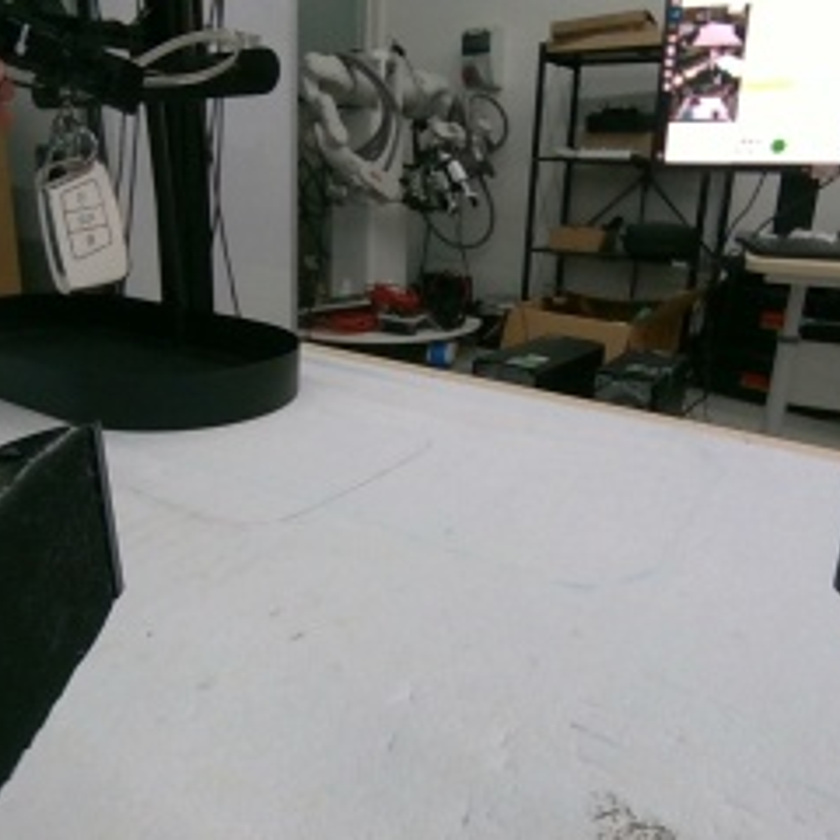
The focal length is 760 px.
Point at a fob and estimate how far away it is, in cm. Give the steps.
Location: (78, 197)
Edge pixels: (71, 170), (94, 283)
Apparent span = sqrt((94 - 71)^2 + (283 - 170)^2) = 115 px
Actual span: about 5.8 cm
Depth = focal length * actual span / apparent span = 760 * 5.8 / 115 = 38.3 cm
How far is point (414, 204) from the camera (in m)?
3.333
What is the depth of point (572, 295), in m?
3.279
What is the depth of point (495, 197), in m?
3.561
